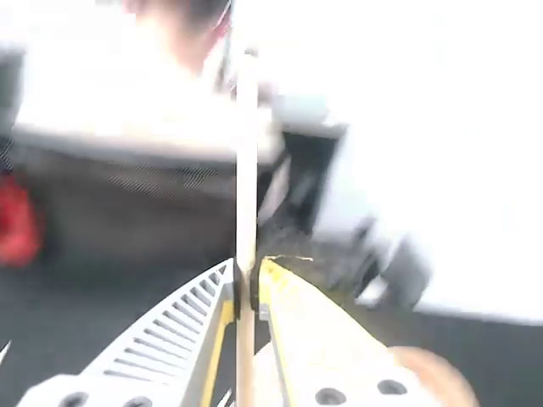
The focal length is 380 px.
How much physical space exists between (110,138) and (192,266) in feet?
0.897

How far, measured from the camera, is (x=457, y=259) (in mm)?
1245

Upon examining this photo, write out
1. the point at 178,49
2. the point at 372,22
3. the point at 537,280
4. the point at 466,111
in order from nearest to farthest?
the point at 178,49 < the point at 537,280 < the point at 466,111 < the point at 372,22

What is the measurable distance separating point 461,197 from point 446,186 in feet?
0.338

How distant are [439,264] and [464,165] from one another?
348 millimetres

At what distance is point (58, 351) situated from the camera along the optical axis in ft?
1.529

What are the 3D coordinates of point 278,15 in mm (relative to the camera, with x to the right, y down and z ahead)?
(80, -876, 1853)

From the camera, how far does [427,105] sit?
5.214 feet

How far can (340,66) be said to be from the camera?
6.167ft

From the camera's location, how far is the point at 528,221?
0.981 m

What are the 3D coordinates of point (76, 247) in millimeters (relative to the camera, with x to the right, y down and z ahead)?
(-317, 84, 662)

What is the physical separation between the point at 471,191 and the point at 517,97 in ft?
1.000

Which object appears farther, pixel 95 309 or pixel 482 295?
pixel 482 295

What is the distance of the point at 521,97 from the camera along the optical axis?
3.504ft

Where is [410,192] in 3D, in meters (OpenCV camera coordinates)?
(0.626, -0.023, 1.629)

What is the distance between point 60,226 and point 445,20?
1579 millimetres

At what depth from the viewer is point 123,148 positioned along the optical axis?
587 mm

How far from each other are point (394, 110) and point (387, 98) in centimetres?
6.5

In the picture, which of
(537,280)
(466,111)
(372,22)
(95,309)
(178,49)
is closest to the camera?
(95,309)

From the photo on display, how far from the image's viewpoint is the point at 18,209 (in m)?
0.609

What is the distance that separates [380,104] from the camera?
1850mm

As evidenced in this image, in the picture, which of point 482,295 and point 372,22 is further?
point 372,22
